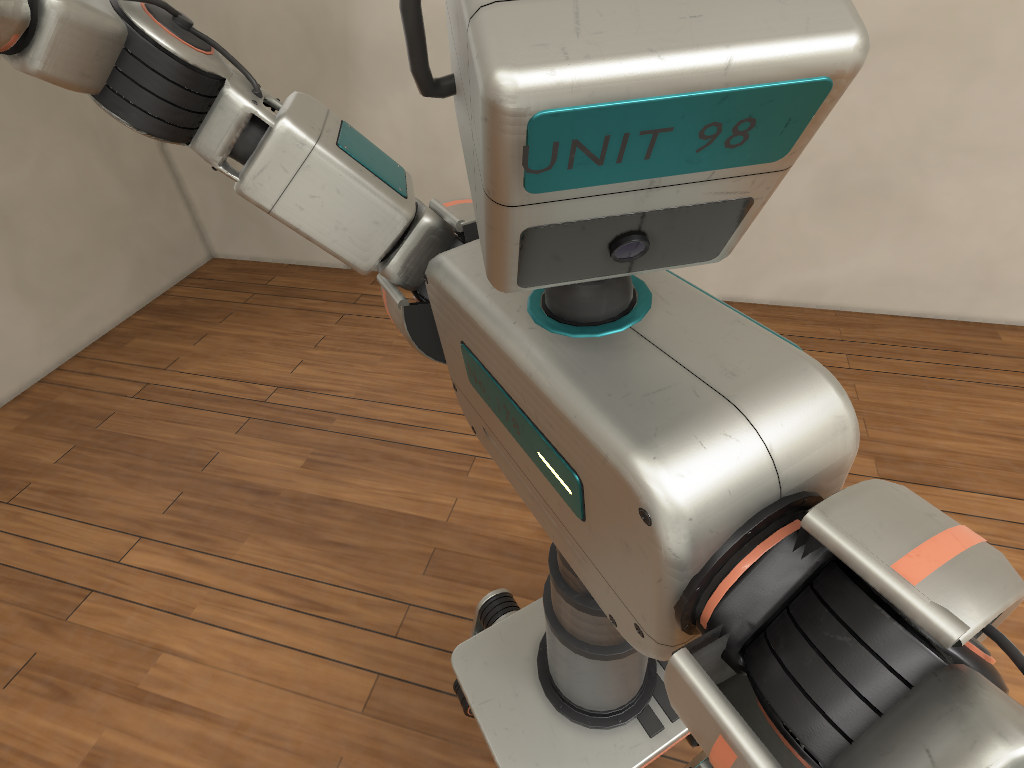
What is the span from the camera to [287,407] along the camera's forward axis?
2351 millimetres

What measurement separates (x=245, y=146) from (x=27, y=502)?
7.348 feet

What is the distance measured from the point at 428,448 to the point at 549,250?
1849 mm

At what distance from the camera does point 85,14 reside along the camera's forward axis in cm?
41.9

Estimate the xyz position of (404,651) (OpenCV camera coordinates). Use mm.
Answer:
(-296, 736, 1525)

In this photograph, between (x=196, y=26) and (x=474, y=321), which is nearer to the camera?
(x=474, y=321)

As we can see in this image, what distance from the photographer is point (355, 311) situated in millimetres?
2907

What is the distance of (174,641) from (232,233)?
8.263 feet

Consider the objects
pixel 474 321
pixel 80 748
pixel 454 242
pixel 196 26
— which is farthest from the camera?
pixel 196 26

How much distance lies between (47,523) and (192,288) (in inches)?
65.37

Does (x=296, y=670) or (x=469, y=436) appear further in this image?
(x=469, y=436)

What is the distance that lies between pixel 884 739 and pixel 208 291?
11.703 feet

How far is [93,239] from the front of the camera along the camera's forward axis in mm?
2789

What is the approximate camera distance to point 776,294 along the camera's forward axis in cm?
264.8

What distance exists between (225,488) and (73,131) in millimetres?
1986

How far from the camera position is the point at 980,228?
2.23m

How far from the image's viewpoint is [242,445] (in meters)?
2.19

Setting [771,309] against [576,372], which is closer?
[576,372]

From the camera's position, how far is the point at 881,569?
26.9 centimetres

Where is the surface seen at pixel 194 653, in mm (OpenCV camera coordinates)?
(-895, 759, 1562)

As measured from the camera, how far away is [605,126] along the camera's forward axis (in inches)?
9.32

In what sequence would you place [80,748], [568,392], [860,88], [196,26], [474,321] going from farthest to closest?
[196,26], [860,88], [80,748], [474,321], [568,392]

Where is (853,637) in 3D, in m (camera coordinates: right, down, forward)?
(0.181, 0.134, 0.294)
